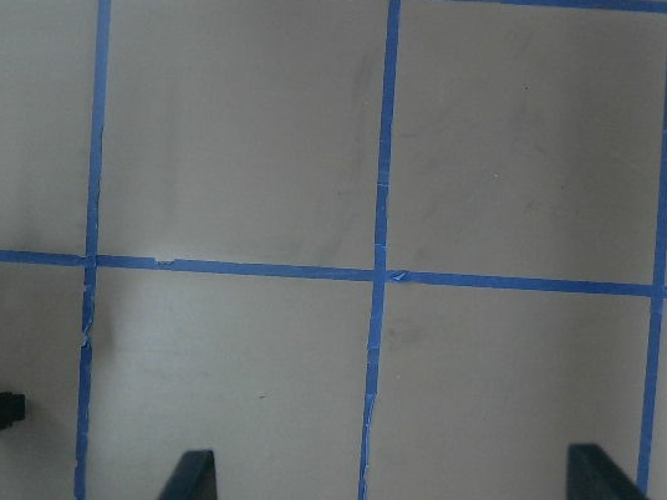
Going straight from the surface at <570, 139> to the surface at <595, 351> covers 18 cm.
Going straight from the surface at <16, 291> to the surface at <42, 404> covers 10 cm.
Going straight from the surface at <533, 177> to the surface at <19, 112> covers 44 cm.
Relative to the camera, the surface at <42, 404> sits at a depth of 50 cm.
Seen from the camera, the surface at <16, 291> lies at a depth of 50 cm.
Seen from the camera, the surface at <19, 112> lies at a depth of 49 cm.
